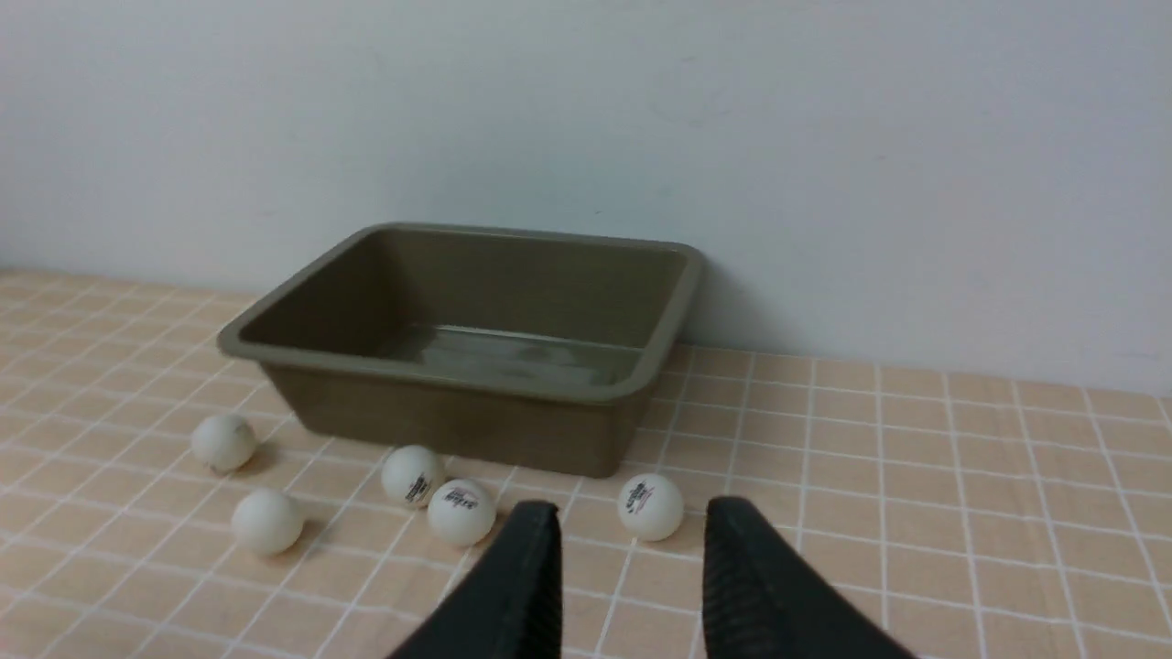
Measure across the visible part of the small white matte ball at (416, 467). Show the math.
Physical span ~ 3.8 cm
Edges: (393, 500), (429, 449)
Span in the image = sqrt((429 - 393)**2 + (500 - 449)**2) = 62 px
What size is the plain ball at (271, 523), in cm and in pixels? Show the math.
Physical span ~ 3.9 cm
Edges: (237, 506), (297, 537)
Span in the image = sqrt((297 - 237)**2 + (537 - 506)**2) = 68 px
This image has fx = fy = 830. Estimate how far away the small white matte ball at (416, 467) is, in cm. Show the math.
Depth = focal length * physical span / span in the image = 830 * 3.8 / 62 = 50.9 cm
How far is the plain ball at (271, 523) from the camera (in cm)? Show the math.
Depth = focal length * physical span / span in the image = 830 * 3.9 / 68 = 47.6 cm
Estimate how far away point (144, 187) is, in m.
0.80
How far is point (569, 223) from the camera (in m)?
0.69
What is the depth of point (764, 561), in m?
0.09
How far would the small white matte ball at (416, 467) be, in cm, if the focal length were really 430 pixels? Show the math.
Depth = focal length * physical span / span in the image = 430 * 3.8 / 62 = 26.4 cm
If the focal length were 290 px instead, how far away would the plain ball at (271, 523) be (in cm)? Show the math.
Depth = focal length * physical span / span in the image = 290 * 3.9 / 68 = 16.6 cm
